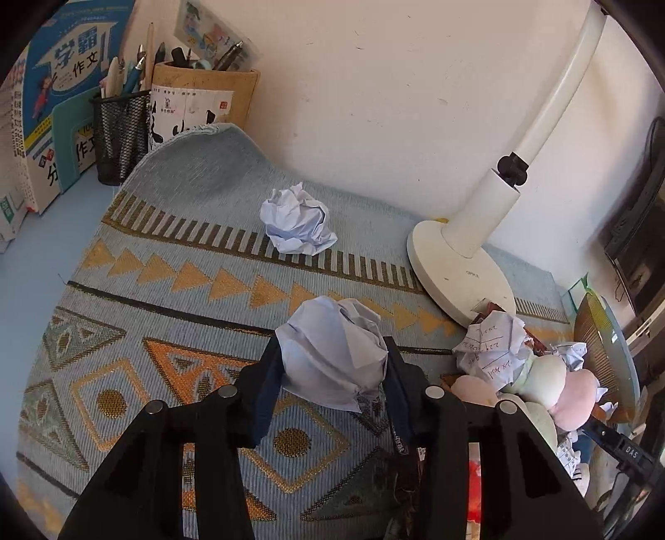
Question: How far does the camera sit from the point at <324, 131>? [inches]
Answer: Close to 9.6 inches.

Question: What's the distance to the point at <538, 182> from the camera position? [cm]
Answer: Roughly 26.7 centimeters from the viewpoint.

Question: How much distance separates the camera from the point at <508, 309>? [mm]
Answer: Depth: 235 millimeters.

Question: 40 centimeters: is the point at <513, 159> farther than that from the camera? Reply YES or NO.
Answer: NO

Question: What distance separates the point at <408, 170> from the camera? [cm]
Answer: About 27.6 centimeters from the camera.

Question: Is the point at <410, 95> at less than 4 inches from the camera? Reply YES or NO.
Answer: NO

